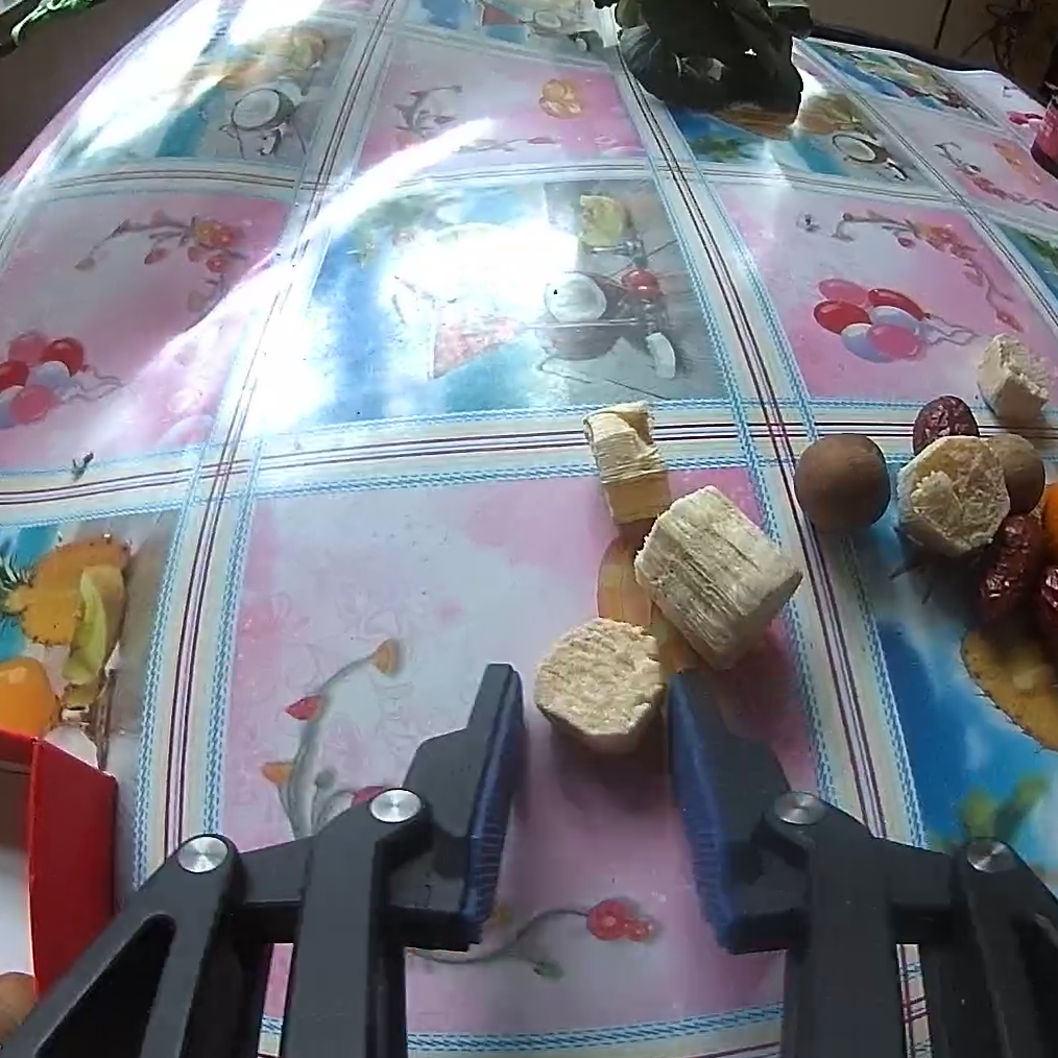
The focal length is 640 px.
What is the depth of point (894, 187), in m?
0.25
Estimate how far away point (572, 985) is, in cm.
9.9
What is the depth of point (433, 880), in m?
0.07
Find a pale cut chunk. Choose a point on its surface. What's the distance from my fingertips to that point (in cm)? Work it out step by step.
Where the fingertips would meet: at (591, 705), depth ~ 13.1 cm
Pale cut chunk: at (598, 683), depth ~ 11.7 cm
Ahead = object depth - fingertip depth = 11.7 - 13.1 = -1.4 cm
Right of the fingertips ~ 0.1 cm
Down from the fingertips ~ -0.8 cm
Distance = sqrt(ahead**2 + right**2 + down**2) = sqrt((-1.4)**2 + 0.1**2 + (-0.8)**2) = 1.6 cm
